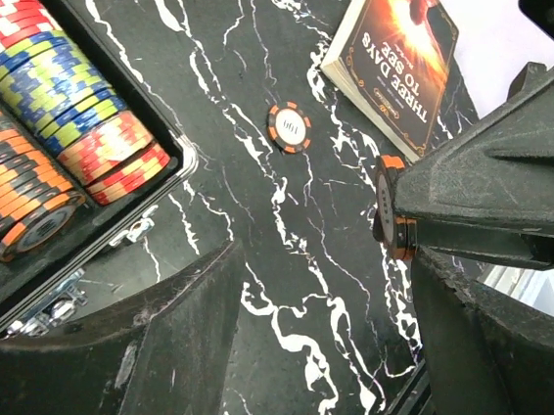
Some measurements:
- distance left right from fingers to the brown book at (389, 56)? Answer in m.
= right 0.058
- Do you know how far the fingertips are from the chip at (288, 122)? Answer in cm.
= 19.2
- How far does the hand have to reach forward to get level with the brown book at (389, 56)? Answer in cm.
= 28.7
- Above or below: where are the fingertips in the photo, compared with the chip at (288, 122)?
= below
